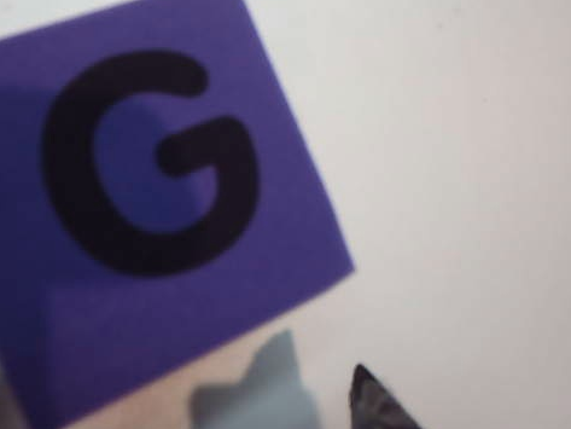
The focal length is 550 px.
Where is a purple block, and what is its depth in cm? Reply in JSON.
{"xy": [115, 163], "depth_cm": 7.4}
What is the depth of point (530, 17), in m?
0.161
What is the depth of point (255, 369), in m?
0.125
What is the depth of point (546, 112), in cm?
15.7
